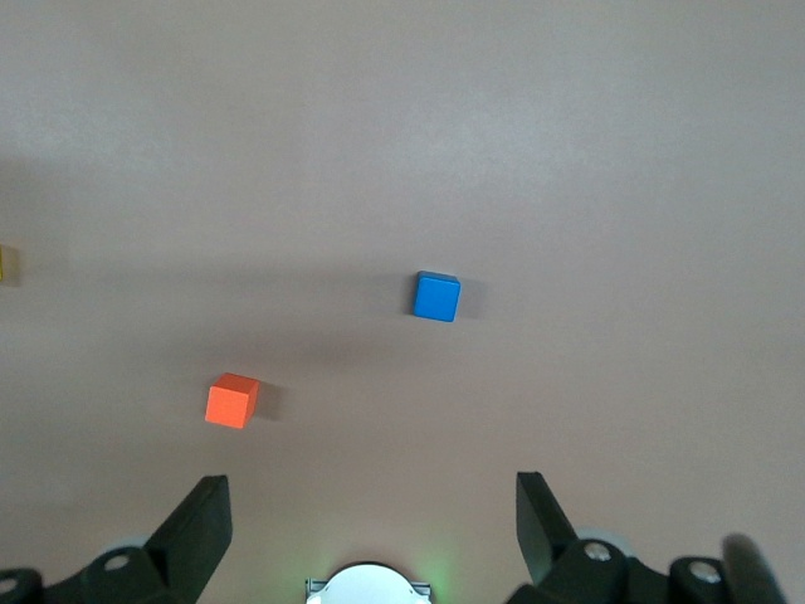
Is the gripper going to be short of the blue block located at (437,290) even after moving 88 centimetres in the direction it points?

no

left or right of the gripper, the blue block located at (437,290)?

right

